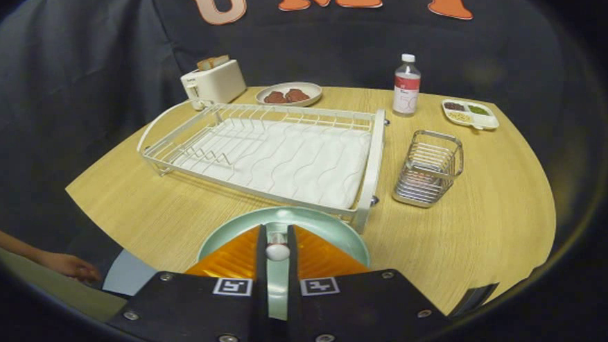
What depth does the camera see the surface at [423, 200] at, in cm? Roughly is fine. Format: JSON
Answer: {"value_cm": 30}
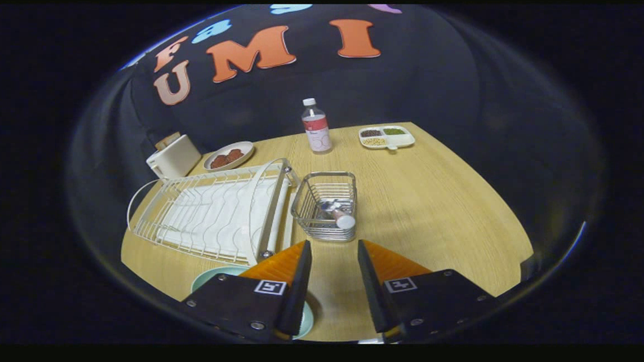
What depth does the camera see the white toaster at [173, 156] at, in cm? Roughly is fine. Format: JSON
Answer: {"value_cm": 49}
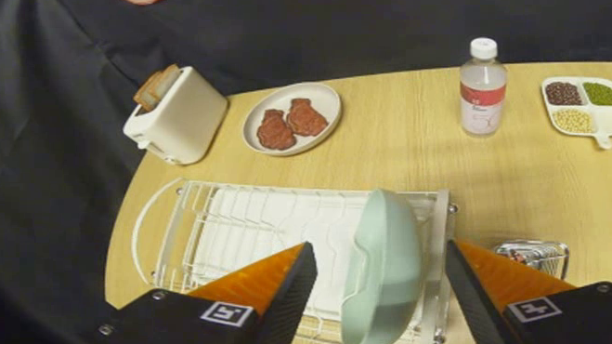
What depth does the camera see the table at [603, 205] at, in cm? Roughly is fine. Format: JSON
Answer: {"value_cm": 25}
